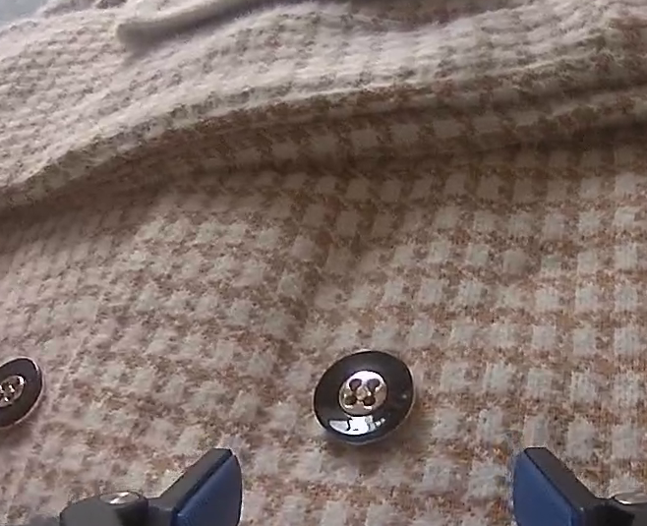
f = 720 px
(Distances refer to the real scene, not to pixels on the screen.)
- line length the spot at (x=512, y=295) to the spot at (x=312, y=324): 6.0 cm
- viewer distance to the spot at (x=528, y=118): 23.4 cm
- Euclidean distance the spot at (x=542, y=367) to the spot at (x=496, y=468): 3.1 cm
